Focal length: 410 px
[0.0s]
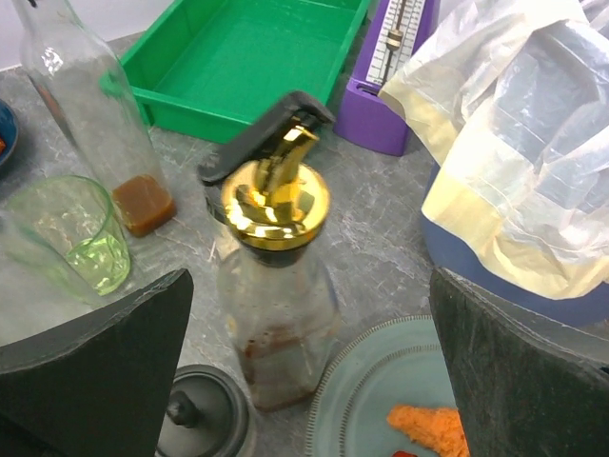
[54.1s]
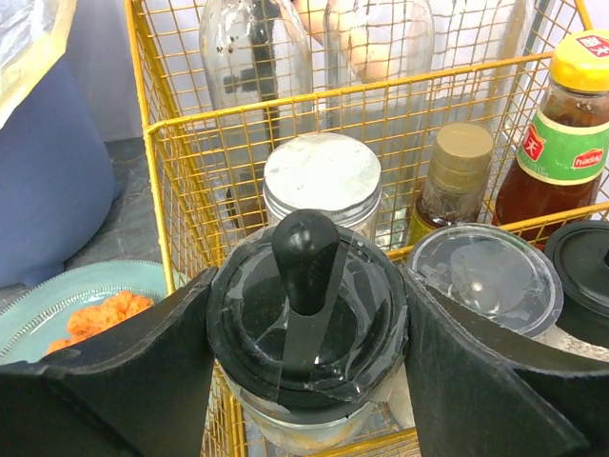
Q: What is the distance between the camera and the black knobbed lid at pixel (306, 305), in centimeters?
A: 11.1 centimetres
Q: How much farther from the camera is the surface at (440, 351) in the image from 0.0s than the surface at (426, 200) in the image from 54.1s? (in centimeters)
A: 13.2 centimetres
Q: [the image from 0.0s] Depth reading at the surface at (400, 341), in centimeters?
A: 35.9 centimetres
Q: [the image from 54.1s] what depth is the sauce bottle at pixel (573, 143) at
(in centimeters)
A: 19.2 centimetres
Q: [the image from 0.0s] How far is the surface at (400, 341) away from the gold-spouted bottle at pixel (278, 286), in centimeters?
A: 23.1 centimetres
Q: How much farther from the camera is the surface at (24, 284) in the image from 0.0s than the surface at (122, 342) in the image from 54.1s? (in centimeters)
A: 13.1 centimetres
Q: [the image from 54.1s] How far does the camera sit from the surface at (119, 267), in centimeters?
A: 37.7 centimetres
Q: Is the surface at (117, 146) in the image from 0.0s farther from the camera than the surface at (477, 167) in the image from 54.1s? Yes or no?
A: Yes
